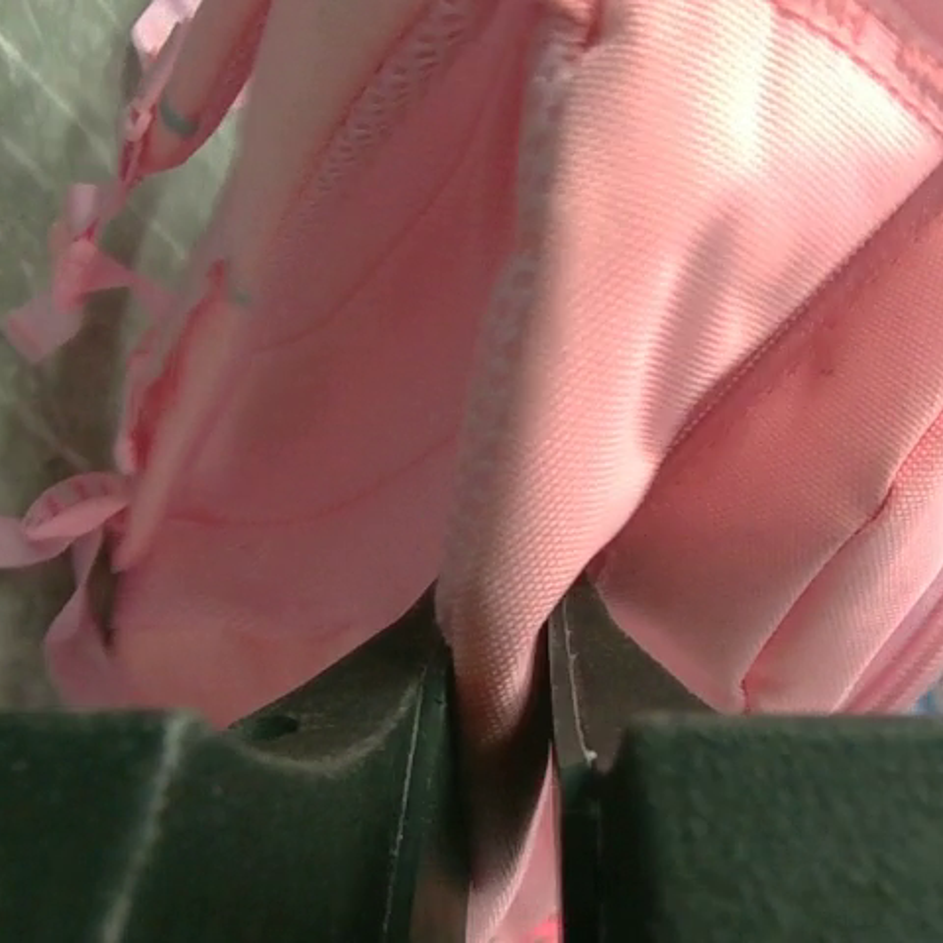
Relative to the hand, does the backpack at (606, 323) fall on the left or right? From what I can see, right.
